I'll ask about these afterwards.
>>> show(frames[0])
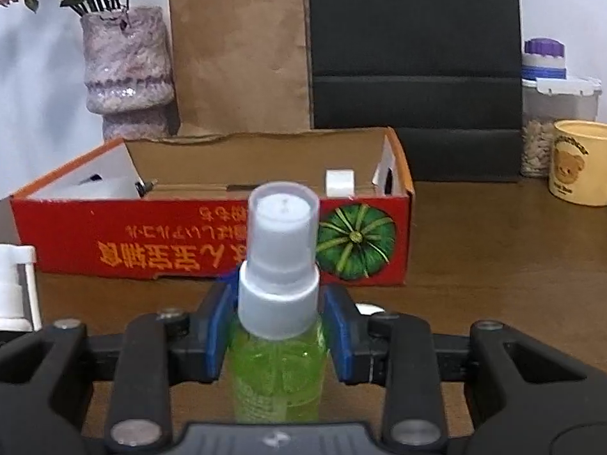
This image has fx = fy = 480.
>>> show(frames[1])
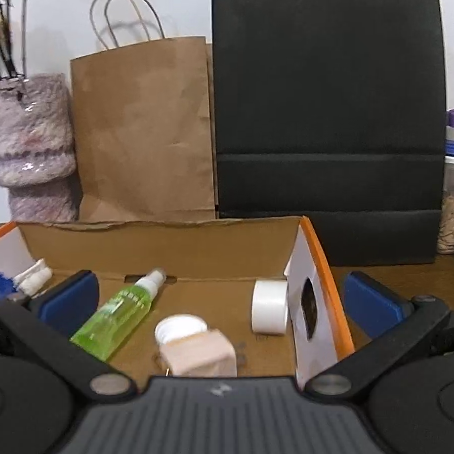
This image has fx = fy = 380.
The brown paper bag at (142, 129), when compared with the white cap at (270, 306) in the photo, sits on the left.
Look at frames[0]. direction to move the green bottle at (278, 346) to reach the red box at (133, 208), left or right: left
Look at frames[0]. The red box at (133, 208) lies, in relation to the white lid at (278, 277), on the left side of it in the image.
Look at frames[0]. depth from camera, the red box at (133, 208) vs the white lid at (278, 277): farther
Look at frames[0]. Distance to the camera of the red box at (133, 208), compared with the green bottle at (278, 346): farther.
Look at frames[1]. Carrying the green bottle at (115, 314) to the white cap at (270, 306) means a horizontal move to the right in the frame.
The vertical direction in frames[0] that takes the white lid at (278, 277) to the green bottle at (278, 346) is down.
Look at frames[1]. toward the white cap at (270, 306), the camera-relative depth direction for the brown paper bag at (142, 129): closer
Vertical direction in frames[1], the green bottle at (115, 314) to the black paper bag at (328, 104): up.
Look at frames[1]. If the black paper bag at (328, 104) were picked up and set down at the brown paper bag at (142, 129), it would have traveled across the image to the left.
